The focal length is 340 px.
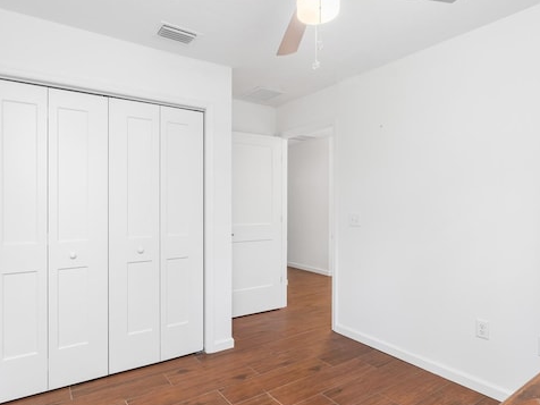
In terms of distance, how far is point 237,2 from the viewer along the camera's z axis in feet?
6.70

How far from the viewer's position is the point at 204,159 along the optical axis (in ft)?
9.51

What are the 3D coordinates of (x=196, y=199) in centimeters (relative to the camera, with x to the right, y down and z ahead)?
(-63, -3, 286)

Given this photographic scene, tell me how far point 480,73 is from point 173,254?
2591mm

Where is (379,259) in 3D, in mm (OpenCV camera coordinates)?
(951, 503, 3068)

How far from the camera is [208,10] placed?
2123 mm

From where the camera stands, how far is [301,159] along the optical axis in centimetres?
669

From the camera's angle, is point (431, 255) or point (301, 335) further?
point (301, 335)

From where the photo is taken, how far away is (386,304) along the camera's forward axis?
3.01m

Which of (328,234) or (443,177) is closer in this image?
(443,177)

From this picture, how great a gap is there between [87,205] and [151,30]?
1310 mm

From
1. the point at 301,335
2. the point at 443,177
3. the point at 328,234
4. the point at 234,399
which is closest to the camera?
the point at 234,399

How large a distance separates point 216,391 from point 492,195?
2.28 meters

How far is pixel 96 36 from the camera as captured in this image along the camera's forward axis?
2.35 metres

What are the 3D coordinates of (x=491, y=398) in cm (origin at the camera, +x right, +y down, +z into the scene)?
(143, 128, 231)

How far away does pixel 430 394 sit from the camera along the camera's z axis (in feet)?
7.66

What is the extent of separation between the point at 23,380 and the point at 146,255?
3.63 ft

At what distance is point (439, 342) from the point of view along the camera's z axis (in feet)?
8.68

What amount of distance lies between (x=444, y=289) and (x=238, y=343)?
69.5 inches

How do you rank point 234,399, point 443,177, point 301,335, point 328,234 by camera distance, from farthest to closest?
1. point 328,234
2. point 301,335
3. point 443,177
4. point 234,399

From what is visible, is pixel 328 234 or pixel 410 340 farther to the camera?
pixel 328 234

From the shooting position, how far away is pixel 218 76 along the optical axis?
116 inches

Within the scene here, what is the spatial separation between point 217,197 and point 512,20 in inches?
92.9
